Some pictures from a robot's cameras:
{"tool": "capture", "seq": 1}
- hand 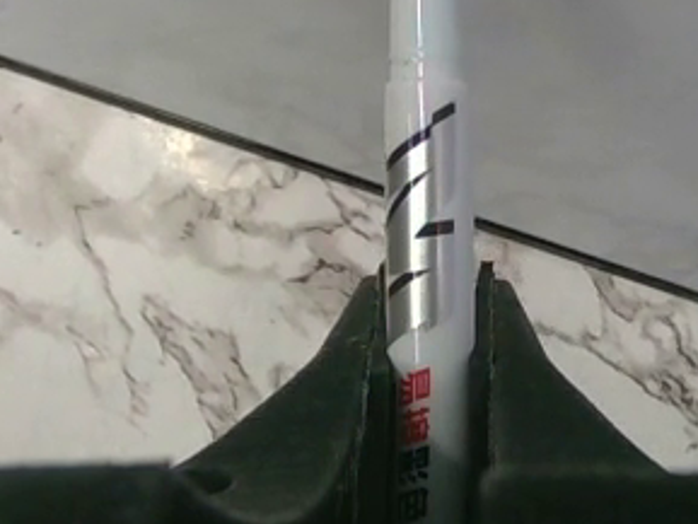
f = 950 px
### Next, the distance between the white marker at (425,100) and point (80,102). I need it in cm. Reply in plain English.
Somewhere around 18.4cm.

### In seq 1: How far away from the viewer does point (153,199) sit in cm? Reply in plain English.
Roughly 26.9cm.

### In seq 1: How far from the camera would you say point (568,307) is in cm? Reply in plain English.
The camera is 25.0cm from point (568,307).

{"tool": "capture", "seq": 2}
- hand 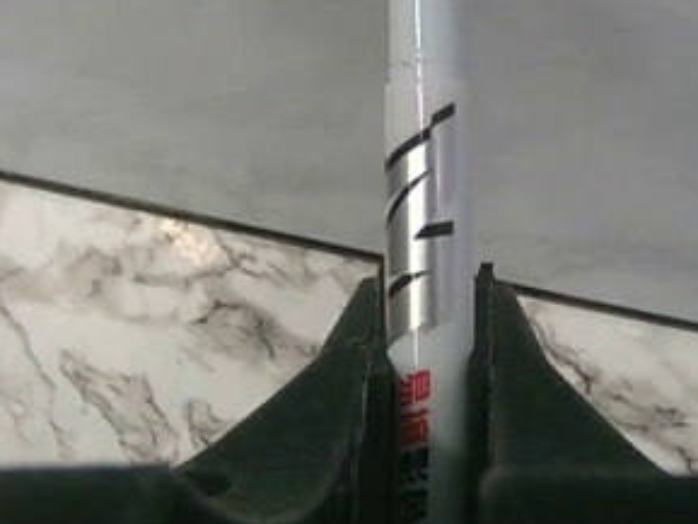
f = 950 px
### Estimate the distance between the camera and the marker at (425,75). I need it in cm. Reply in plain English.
10.2cm from the camera.

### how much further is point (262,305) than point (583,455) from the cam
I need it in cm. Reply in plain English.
The gap is 21.2cm.

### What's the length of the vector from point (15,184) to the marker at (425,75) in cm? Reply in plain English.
That's roughly 22.9cm.

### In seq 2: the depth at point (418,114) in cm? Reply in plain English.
The camera is 10.1cm from point (418,114).

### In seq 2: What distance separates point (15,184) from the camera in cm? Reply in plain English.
Around 30.3cm.

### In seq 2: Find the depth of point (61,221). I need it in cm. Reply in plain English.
That's 30.1cm.

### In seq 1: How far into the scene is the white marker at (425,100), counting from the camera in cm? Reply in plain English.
The camera is 10.7cm from the white marker at (425,100).

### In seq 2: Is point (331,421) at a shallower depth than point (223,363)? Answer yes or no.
Yes.

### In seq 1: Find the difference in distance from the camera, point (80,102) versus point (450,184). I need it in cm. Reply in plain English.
16.2cm.

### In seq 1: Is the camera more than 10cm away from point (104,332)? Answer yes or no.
Yes.

